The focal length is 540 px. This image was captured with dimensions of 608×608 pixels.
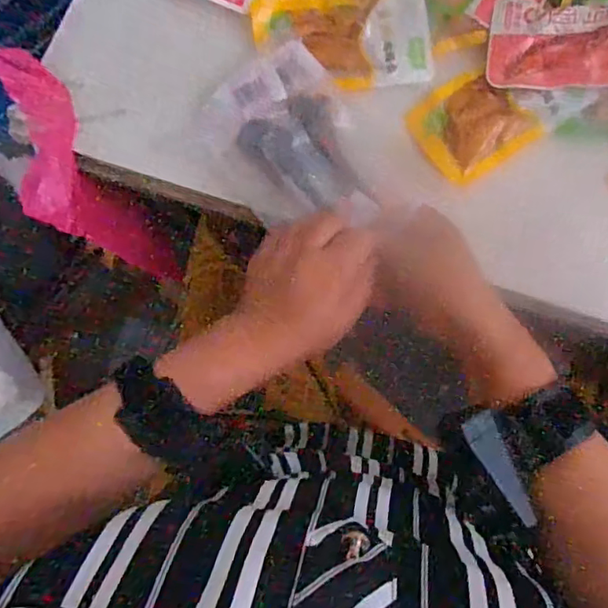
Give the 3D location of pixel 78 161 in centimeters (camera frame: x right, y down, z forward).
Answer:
(-17.4, -11.2, 44.9)

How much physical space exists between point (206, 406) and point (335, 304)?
0.098 meters

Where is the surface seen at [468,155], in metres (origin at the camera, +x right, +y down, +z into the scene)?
(0.129, -0.116, 0.405)

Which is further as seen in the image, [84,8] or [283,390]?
[84,8]

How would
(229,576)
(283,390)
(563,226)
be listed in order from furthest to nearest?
1. (563,226)
2. (283,390)
3. (229,576)

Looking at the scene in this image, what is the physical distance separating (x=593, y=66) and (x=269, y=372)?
0.338 meters

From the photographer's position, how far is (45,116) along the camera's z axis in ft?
1.469

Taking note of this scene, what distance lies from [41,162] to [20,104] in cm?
5.0

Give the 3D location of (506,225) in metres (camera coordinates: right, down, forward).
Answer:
(0.157, -0.061, 0.396)

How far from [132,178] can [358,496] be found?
30.2 cm

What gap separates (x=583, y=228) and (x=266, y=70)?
274 millimetres

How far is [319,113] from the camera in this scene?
1.349ft

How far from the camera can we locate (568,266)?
0.393 meters

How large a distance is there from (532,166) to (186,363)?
29.4 cm

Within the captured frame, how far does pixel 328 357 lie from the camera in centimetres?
33.7

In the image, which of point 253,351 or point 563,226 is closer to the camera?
point 253,351

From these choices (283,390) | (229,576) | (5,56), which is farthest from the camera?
(5,56)

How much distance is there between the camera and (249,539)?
0.218 metres

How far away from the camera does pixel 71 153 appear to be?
17.64 inches

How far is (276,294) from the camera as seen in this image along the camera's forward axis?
1.123 ft

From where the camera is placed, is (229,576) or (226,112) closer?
(229,576)

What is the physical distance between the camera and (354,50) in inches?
16.90

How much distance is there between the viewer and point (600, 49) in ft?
1.272
